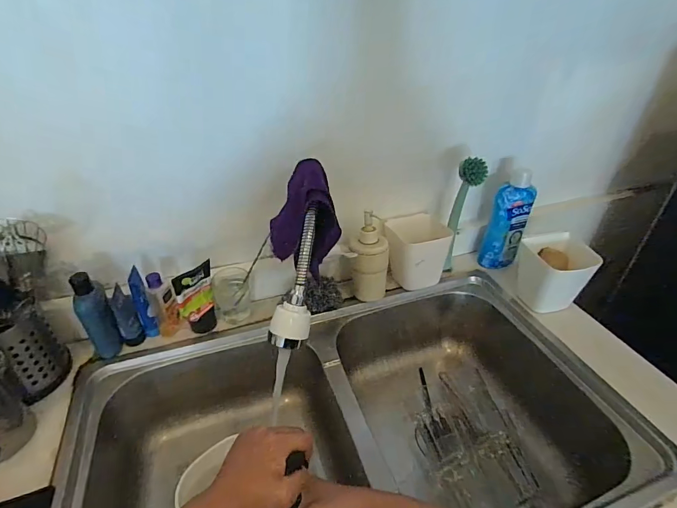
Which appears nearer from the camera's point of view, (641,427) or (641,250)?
(641,427)

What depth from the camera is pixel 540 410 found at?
0.681 metres

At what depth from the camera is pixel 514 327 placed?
2.382ft

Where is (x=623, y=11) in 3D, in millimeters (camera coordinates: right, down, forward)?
(581, -494, 758)

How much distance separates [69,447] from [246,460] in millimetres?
321

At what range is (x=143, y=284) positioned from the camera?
24.47 inches

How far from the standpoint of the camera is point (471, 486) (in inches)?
23.44

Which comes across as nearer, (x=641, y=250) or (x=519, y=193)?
(x=519, y=193)

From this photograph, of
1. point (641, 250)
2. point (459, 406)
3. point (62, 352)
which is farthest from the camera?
point (641, 250)

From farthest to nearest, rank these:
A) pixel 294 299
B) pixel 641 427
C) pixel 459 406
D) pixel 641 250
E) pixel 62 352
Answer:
1. pixel 641 250
2. pixel 459 406
3. pixel 62 352
4. pixel 641 427
5. pixel 294 299

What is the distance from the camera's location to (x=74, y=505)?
18.28 inches

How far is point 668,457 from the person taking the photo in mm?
510

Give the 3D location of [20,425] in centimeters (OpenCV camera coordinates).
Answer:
(-43.4, 23.5, 50.7)

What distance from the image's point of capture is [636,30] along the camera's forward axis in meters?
0.769

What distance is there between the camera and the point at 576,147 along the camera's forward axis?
935mm

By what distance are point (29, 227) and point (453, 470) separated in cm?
71.2

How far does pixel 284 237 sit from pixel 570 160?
0.832 meters

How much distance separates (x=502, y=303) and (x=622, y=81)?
563 millimetres

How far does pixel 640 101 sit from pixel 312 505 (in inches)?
40.45

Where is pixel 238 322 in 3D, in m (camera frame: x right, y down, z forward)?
(-0.196, 0.135, 0.728)

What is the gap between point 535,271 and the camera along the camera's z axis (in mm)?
722

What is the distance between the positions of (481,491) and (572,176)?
798 mm

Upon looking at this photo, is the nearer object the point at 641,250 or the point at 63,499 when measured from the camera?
the point at 63,499
